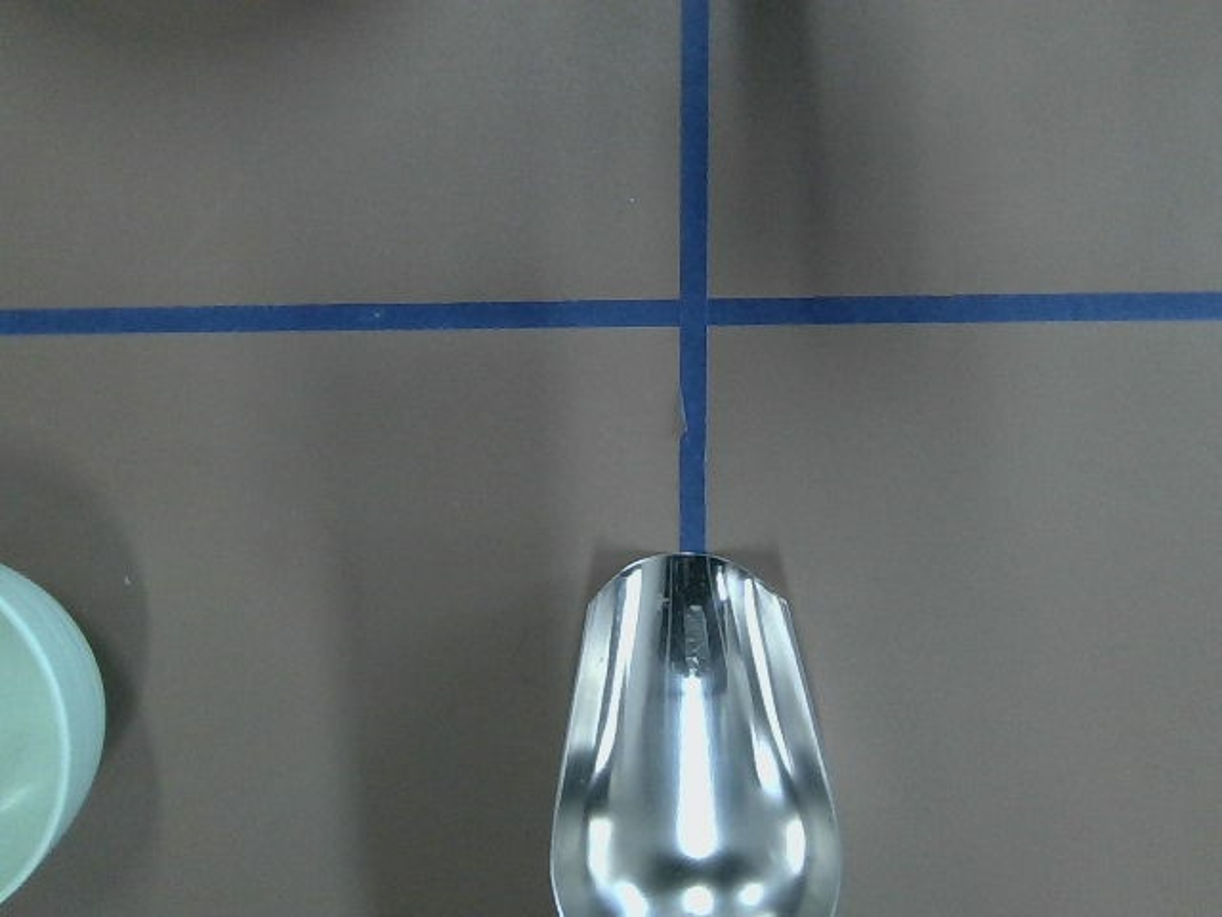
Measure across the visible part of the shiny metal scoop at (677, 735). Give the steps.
True size ≈ 9.0 cm
Edges: (566, 735), (816, 735)
Size in pixels = 816 - 566 = 250 px
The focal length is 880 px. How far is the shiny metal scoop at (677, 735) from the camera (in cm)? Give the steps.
Distance from the camera = focal length * true size / size in pixels = 880 * 9.0 / 250 = 31.7 cm
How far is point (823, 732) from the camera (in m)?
0.335
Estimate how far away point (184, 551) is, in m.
0.345
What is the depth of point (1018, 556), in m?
0.326
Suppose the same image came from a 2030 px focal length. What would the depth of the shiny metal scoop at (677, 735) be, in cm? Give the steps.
Distance from the camera = focal length * true size / size in pixels = 2030 * 9.0 / 250 = 73.1 cm
